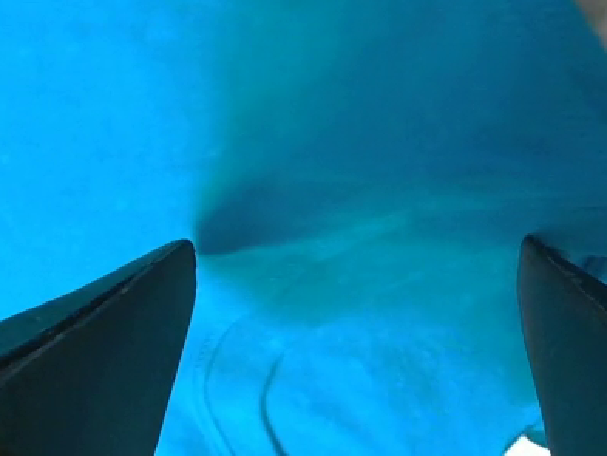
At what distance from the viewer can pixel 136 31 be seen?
5.10 inches

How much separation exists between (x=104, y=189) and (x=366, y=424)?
10.7cm

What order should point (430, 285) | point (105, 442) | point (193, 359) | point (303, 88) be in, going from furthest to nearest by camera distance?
point (193, 359), point (430, 285), point (303, 88), point (105, 442)

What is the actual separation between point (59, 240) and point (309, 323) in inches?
2.79

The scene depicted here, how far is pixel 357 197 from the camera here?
14.3 cm

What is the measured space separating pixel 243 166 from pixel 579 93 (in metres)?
0.08

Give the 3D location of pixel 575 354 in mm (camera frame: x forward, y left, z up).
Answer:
(102, -47, -22)

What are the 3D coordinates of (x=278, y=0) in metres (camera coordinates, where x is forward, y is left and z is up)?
(0.119, 0.005, 0.045)

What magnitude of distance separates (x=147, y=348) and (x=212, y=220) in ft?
0.14

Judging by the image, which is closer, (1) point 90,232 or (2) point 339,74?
(2) point 339,74

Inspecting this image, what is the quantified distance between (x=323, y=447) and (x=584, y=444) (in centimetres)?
12.3

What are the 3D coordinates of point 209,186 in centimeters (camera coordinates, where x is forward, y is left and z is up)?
(15.0, 2.2, 1.0)

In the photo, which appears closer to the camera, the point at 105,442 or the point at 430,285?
the point at 105,442

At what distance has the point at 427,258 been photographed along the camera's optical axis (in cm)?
15.1

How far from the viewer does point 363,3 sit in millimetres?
116

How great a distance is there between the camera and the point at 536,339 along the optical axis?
0.417 feet

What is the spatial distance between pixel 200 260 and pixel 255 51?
62 millimetres

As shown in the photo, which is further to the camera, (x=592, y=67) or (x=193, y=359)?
(x=193, y=359)

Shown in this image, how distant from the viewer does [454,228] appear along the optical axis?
144 mm

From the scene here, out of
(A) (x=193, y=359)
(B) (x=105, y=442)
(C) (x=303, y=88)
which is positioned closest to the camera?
(B) (x=105, y=442)

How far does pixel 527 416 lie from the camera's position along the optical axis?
0.591 feet

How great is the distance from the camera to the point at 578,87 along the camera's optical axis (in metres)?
0.12

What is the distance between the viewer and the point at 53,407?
0.301 ft
